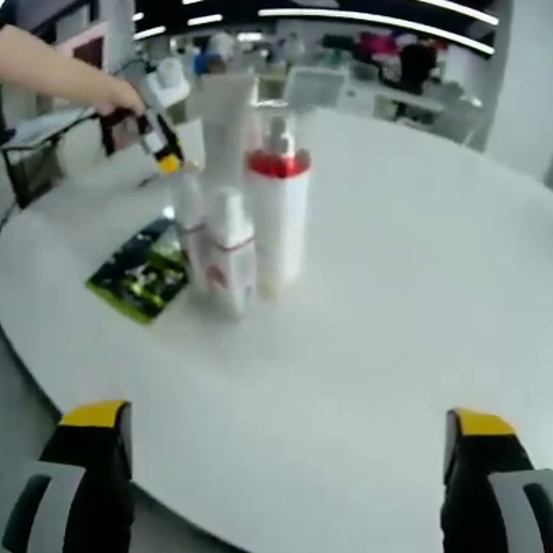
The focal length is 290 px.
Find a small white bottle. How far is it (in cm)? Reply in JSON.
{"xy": [230, 256], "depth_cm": 19.4}
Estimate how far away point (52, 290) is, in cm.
26.0
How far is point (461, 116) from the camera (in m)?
1.544
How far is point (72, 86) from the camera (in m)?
0.268
